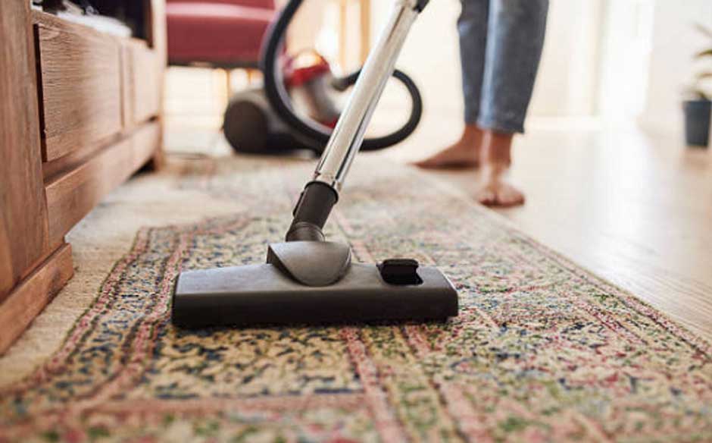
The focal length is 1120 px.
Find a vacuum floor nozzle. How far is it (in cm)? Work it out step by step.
Pixel: (304, 300)
Edges: (174, 297), (456, 297)
Apparent size = 456 − 174 = 282 px
True size ≈ 29.0 cm
Depth = focal length × true size / apparent size = 1120 × 29.0 / 282 = 115.2 cm
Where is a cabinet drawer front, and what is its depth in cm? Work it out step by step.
Pixel: (76, 85)
Edges: (73, 24), (81, 147)
Apparent size = √((81 − 73)² + (147 − 24)²) = 123 px
True size ≈ 15.3 cm
Depth = focal length × true size / apparent size = 1120 × 15.3 / 123 = 139.3 cm
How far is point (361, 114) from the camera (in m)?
1.378
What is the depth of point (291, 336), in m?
1.136
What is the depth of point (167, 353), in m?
1.090
